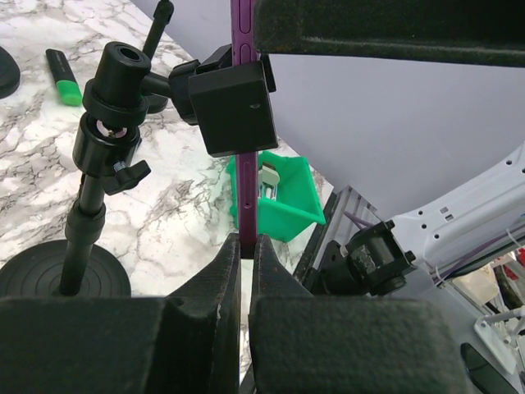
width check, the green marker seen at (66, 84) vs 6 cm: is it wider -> no
